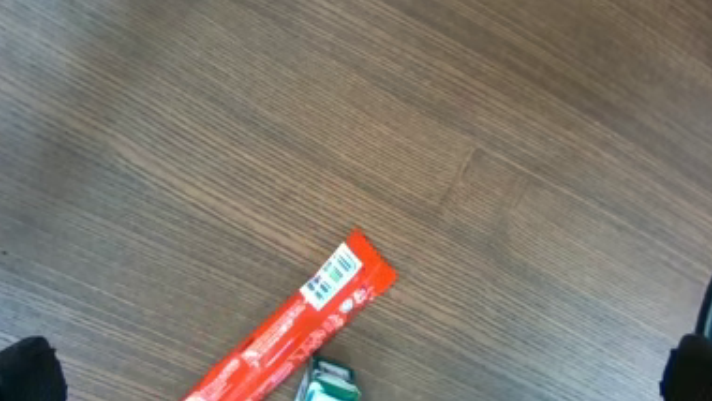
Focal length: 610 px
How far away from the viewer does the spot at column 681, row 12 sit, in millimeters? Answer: 353 mm
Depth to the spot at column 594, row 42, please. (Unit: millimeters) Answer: 343 mm
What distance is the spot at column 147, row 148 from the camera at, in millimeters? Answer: 299 mm
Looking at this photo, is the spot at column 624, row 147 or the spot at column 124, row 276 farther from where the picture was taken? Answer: the spot at column 624, row 147
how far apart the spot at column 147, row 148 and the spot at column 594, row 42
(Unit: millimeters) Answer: 253 mm
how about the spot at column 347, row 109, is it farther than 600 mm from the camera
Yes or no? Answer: no
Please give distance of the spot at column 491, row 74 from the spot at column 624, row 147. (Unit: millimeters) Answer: 93 mm
